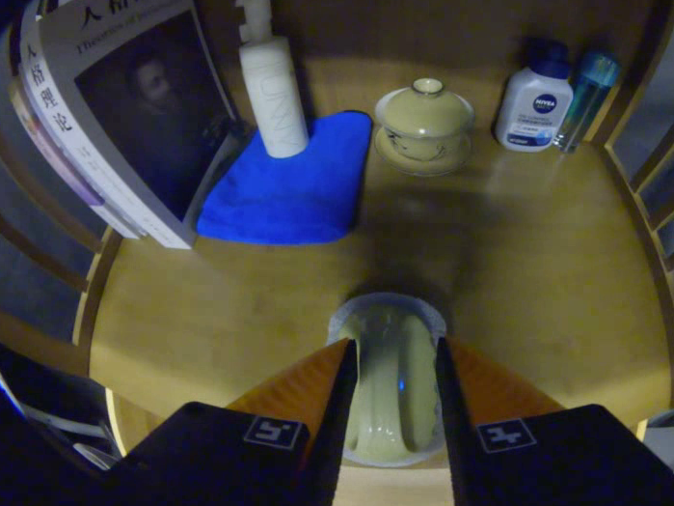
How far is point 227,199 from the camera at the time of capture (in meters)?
0.27

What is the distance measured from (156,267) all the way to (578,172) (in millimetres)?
438

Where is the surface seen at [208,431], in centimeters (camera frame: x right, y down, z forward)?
(-4.0, 5.7, 7.0)

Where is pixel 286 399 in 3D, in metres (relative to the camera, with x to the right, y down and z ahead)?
(-0.020, 0.058, 0.100)

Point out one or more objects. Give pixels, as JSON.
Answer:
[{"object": "pale saucer", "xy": [389, 379]}]

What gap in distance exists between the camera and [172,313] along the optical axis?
24.1 centimetres

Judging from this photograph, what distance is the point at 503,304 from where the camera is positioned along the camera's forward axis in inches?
8.19

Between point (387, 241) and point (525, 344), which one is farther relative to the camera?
point (387, 241)

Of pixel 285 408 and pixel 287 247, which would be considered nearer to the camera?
pixel 285 408

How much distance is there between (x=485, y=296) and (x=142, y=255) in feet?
1.03

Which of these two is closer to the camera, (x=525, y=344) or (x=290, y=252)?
(x=525, y=344)

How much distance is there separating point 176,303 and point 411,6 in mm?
341

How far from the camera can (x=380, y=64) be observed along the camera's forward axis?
239 millimetres

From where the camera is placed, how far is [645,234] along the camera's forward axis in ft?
0.62

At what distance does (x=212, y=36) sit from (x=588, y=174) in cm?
41.9

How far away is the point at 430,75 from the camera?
0.24 meters

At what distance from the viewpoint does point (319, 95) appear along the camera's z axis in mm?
285

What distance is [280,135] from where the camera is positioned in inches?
10.73
